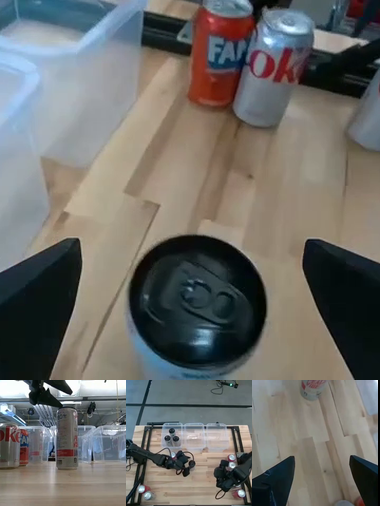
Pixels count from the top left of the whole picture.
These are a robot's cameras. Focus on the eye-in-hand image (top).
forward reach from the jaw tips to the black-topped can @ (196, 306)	0.8 cm
